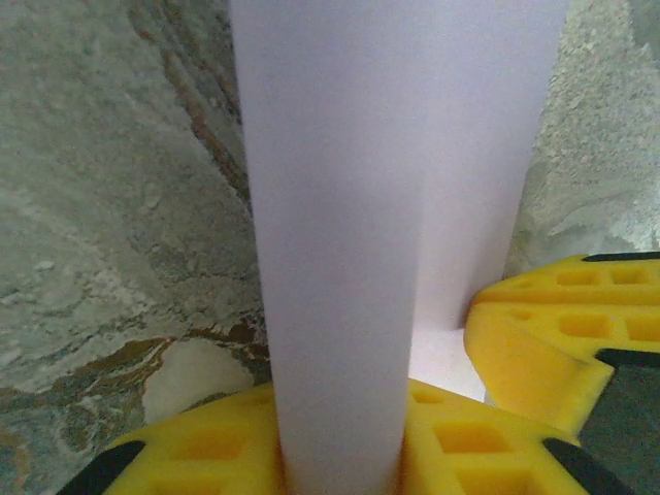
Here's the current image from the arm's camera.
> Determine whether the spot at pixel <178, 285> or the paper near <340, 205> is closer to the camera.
the paper near <340, 205>
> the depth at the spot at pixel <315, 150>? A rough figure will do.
Close to 4 cm.
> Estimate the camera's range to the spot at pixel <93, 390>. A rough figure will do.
Maybe 7 cm.
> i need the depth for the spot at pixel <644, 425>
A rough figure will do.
Close to 8 cm.
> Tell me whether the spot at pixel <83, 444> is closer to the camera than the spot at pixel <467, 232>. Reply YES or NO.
YES.
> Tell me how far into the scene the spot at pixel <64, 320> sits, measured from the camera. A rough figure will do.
Close to 6 cm.
